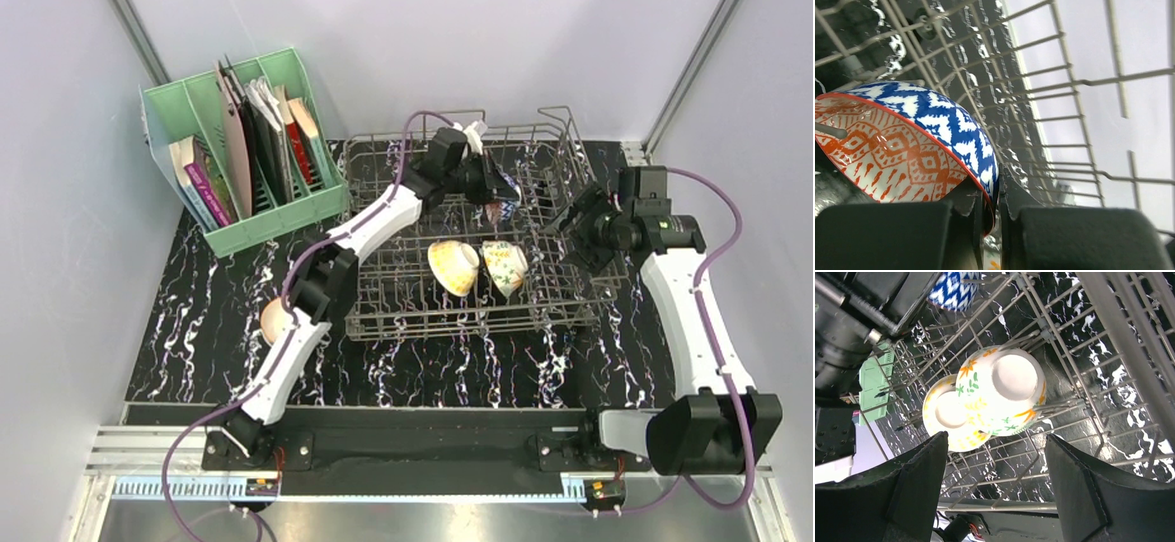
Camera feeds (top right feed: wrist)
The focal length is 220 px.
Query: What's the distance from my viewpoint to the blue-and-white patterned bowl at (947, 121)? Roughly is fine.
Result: About 10 centimeters.
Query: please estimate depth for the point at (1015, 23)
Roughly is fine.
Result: About 45 centimeters.
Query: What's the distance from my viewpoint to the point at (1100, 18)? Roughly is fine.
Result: About 42 centimeters.
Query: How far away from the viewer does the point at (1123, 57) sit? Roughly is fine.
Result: About 44 centimeters.
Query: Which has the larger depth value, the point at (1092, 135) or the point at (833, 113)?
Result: The point at (1092, 135).
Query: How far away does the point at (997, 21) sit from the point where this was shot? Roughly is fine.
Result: About 39 centimeters.
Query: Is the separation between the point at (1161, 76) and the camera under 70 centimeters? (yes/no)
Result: Yes.
